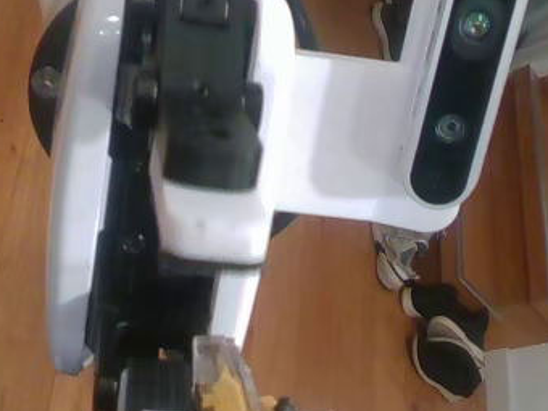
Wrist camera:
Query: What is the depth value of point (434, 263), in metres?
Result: About 3.05 m.
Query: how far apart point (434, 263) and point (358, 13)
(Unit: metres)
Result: About 0.91 m.
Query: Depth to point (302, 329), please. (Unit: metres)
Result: About 2.51 m.
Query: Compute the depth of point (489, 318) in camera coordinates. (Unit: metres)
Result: About 3.09 m.
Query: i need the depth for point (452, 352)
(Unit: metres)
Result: About 3.02 m.
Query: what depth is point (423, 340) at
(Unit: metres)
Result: About 2.98 m.
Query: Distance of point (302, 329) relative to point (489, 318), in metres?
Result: About 0.84 m.
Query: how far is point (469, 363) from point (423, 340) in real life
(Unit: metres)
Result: About 0.18 m.
